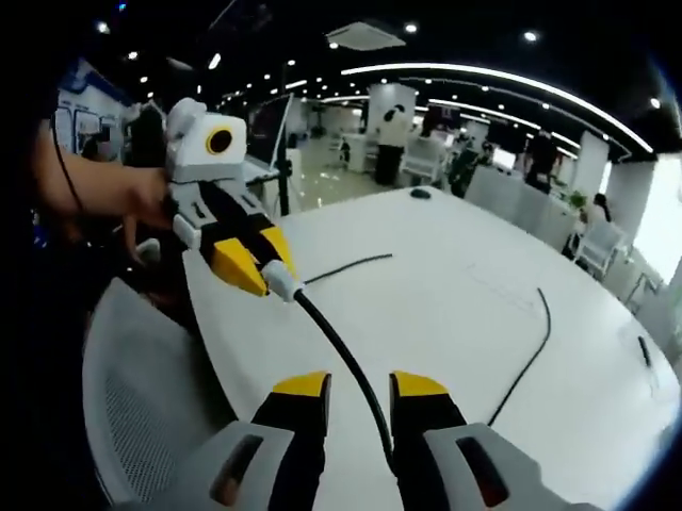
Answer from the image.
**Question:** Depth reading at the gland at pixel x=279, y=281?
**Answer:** 13.9 cm

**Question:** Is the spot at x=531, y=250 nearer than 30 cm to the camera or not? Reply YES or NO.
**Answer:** NO

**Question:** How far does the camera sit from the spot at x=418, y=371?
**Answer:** 30.1 cm

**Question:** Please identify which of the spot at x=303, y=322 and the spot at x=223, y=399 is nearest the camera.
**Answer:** the spot at x=223, y=399

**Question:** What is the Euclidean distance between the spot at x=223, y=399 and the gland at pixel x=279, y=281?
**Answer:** 25.4 cm

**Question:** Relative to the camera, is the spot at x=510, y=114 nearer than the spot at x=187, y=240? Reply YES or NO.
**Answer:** NO

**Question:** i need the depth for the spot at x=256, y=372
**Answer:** 27.6 cm

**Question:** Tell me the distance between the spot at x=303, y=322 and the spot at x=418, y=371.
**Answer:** 20.1 cm

